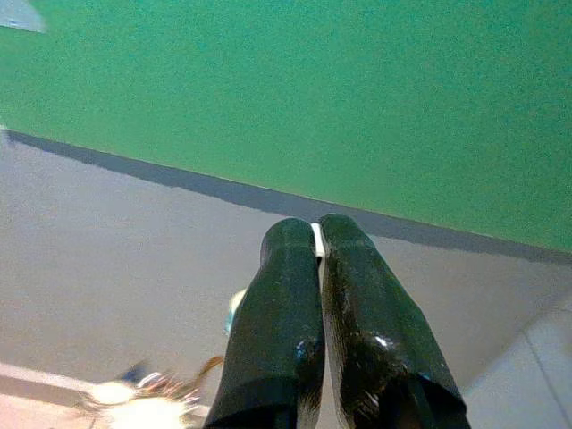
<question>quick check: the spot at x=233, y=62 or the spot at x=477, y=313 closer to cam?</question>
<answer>The spot at x=233, y=62</answer>
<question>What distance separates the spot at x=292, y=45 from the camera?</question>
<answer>24.5 centimeters</answer>
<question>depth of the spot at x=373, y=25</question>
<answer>22.9 centimeters</answer>
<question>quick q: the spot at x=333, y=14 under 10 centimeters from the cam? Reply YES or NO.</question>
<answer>NO</answer>
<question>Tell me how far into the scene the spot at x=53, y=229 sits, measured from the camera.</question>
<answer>41.3 centimeters</answer>
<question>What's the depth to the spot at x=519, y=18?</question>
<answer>21.4 centimeters</answer>
